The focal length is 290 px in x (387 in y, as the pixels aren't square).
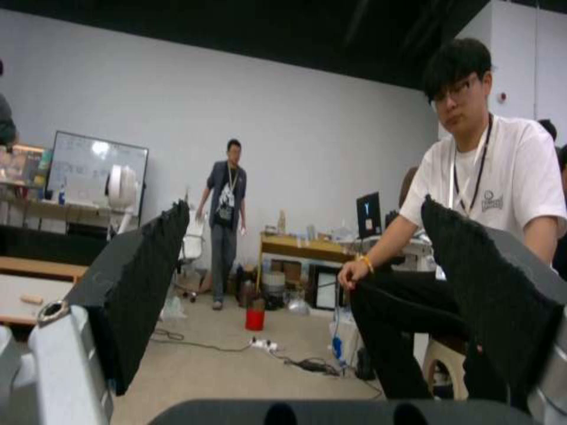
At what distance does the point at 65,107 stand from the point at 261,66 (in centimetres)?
331.4

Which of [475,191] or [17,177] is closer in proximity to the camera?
[475,191]

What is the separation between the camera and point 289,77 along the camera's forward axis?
5287 mm

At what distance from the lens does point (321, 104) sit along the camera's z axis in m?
5.326

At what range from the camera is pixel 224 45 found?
5156 millimetres

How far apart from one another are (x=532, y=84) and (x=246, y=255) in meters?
4.268

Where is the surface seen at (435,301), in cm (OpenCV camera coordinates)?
(52.7, 24.6, 101.6)

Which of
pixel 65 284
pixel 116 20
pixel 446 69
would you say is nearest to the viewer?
pixel 446 69

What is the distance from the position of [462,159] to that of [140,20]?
554.2 centimetres

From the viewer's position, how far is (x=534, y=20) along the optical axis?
3.534 metres

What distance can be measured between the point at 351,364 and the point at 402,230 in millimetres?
1271

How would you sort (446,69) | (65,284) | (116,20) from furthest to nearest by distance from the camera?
(116,20) > (65,284) > (446,69)

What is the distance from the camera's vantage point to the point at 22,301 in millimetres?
1710

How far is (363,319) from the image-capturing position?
1.043 metres

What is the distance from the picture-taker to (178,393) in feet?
4.915

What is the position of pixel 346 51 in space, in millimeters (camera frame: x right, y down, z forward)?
(1159, -2231, 5486)

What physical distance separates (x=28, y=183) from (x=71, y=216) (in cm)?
51.6

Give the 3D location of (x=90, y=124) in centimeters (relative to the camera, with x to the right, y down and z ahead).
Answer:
(-326.9, -105.2, 482.2)

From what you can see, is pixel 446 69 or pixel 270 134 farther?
pixel 270 134

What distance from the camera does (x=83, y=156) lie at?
4758 mm

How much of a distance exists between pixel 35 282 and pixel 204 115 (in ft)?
12.081

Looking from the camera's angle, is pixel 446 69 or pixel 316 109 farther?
pixel 316 109

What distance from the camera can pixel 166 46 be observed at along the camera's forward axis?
198.16 inches
